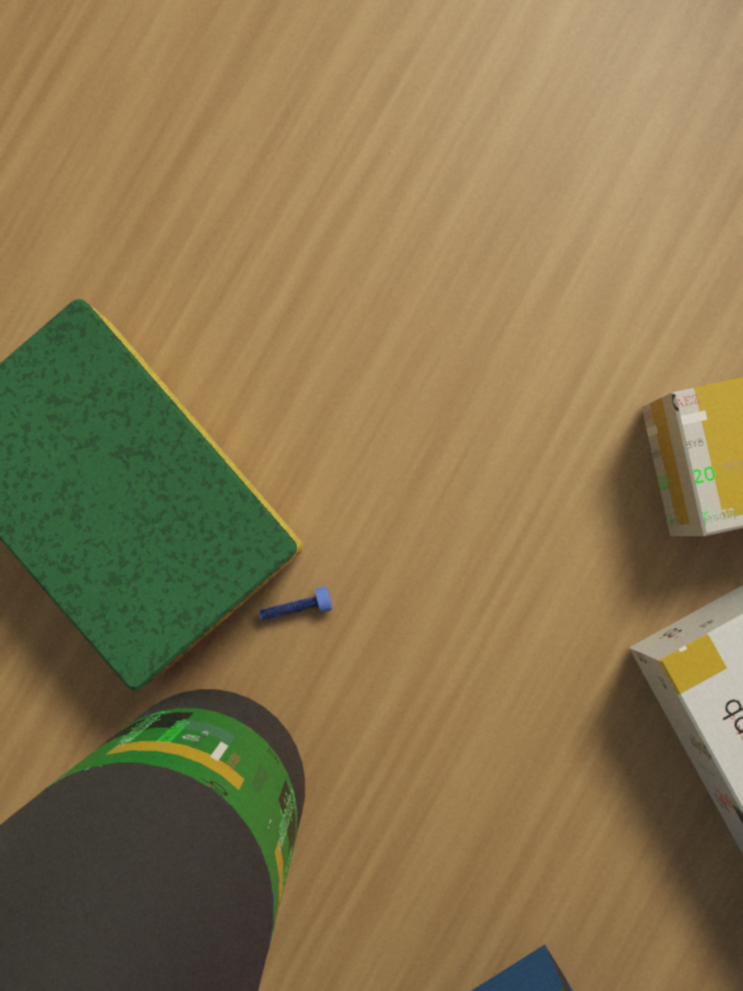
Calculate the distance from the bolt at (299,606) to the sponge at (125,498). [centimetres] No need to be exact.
6
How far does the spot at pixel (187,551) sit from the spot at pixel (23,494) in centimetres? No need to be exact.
5
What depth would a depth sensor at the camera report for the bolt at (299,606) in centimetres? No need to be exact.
35
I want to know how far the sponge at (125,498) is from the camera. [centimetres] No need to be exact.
32
